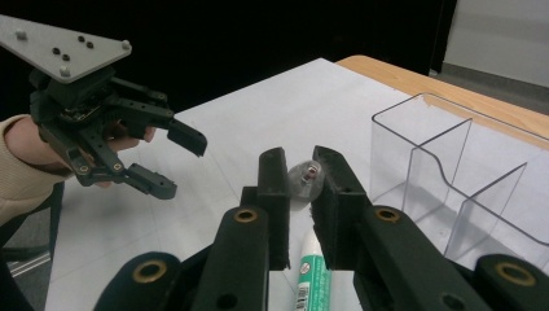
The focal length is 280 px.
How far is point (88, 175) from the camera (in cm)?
21.0
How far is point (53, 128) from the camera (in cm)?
21.6
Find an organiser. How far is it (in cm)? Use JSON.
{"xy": [460, 170], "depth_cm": 22.6}
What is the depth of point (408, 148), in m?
0.192
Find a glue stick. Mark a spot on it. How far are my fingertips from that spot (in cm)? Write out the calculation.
Where the fingertips would meet: at (296, 171), depth ≈ 11.2 cm
Glue stick: at (315, 275), depth ≈ 20.7 cm
Ahead = object depth − fingertip depth = 20.7 − 11.2 = 9.5 cm
Right of the fingertips ≈ 2.2 cm
Down from the fingertips ≈ 8.2 cm
Total distance = √(ahead² + right² + down²) = √(9.5² + 2.2² + 8.2²) = 12.7 cm
